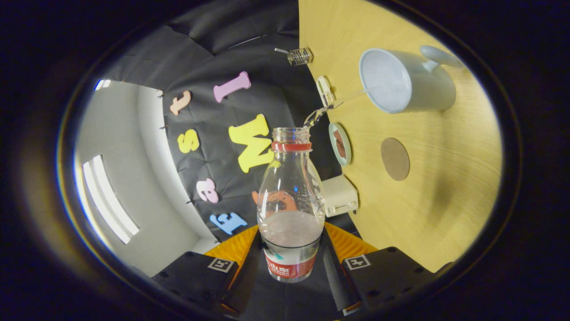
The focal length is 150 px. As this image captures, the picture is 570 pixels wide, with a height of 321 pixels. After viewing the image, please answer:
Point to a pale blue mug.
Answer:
(403, 82)

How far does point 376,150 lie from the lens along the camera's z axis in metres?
0.330

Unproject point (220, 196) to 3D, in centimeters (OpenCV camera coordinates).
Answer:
(-56.2, 28.4, 108.3)

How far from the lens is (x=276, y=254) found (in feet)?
0.344

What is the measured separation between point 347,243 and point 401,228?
0.288 m

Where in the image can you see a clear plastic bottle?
(290, 196)

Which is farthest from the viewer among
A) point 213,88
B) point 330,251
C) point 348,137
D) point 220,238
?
point 220,238

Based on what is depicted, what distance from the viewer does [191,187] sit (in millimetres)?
1116

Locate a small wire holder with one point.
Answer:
(299, 56)

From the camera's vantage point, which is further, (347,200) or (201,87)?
(201,87)

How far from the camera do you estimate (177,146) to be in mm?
1012

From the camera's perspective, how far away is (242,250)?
8.7 centimetres

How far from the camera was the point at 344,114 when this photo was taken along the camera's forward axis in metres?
0.457

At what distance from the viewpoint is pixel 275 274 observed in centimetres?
11.7

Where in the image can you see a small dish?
[340,144]

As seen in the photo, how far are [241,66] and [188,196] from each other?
4.505 ft

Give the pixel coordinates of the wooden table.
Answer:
(445, 178)

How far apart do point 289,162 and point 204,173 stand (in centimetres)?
117.0

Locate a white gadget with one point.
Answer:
[325, 90]

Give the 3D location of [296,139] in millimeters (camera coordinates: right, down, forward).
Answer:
(5, -21, 98)

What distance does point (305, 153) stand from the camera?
10.5cm

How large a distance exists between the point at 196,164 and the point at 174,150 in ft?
1.061

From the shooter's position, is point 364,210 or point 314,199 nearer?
point 314,199
